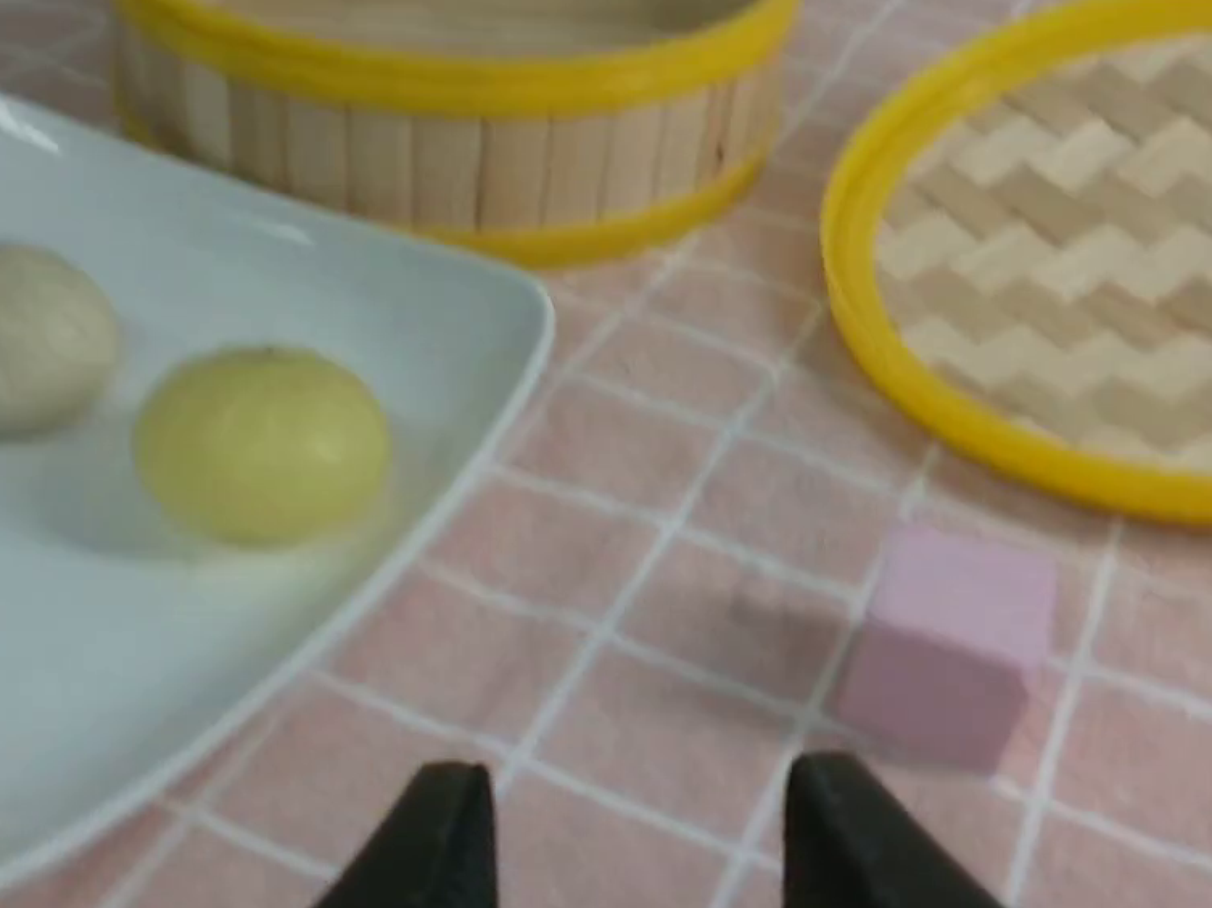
is the small pink cube thinner than 2 in across
(A) No
(B) Yes
(B)
How long is it, the small pink cube?
(A) 1.8 in
(B) 3.5 in
(C) 6.5 in
(A)
Where along the depth axis is the steamer basket near (408, 115), counting from the camera?
(A) 27.2 in
(B) 15.8 in
(B)
